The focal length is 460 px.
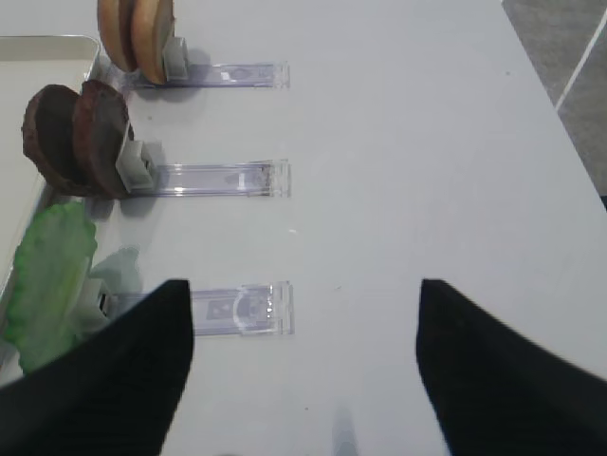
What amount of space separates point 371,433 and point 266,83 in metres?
0.355

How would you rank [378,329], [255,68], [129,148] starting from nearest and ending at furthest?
1. [378,329]
2. [129,148]
3. [255,68]

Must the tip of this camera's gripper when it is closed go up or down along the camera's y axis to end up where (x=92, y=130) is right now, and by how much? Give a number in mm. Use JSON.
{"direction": "up", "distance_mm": 84}

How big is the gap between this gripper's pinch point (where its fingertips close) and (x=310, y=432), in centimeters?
20.4

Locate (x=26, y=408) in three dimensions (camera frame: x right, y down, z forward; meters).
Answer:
(-0.038, 0.026, 0.063)

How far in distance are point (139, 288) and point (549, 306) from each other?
0.308 m

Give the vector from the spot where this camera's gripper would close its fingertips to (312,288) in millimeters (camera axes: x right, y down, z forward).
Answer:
(5, 32, 231)

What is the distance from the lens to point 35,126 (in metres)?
0.331

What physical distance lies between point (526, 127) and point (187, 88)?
0.349 metres

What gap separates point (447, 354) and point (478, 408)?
1.6 centimetres

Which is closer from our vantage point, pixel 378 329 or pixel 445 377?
pixel 445 377

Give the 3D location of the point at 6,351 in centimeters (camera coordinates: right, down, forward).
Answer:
(-20.8, 9.5, 32.3)

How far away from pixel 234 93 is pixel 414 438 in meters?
0.360

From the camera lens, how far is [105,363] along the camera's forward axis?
0.255 ft

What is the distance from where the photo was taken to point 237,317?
0.338 metres

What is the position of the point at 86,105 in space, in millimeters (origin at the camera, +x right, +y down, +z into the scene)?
(-157, -77, 333)

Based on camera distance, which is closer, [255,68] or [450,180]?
[450,180]

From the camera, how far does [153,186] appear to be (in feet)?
1.329

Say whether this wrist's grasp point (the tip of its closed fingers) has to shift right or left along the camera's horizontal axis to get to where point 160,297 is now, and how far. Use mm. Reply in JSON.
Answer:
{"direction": "left", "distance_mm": 32}

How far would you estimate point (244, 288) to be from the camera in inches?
13.86

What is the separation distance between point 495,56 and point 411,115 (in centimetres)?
14.9

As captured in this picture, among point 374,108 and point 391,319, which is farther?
point 374,108

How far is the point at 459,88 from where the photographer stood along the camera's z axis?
49.9cm

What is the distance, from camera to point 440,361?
10.5 cm

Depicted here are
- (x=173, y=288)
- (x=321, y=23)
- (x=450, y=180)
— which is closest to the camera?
(x=173, y=288)

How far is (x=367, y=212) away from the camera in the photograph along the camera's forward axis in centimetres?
39.8

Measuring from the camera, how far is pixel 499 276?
363mm
